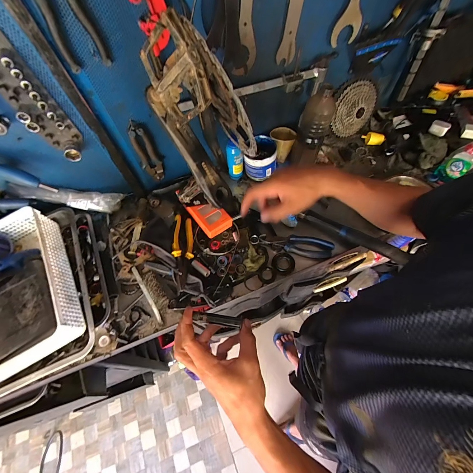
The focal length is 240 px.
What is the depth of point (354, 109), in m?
0.754
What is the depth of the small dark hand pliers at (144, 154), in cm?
64.4
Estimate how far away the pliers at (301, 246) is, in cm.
65.0
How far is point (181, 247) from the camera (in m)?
0.626
